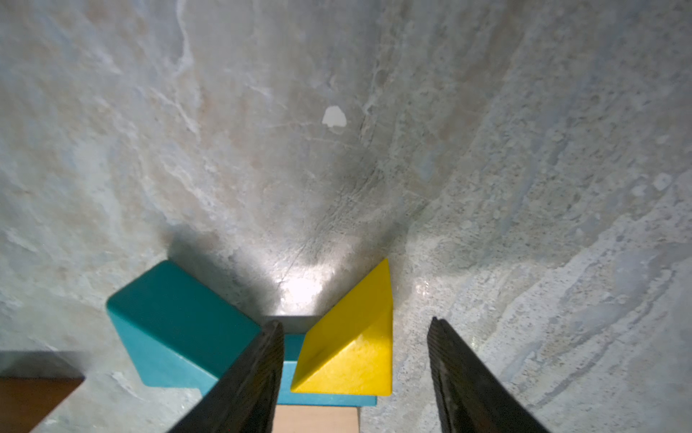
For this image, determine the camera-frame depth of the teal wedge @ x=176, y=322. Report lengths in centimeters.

I'd say 9.4 cm.

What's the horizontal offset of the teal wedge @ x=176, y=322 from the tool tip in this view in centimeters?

6.9 cm to the left, roughly.

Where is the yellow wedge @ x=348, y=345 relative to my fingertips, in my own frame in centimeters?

That's 0.2 cm to the left, 1.1 cm up and 0.5 cm back.

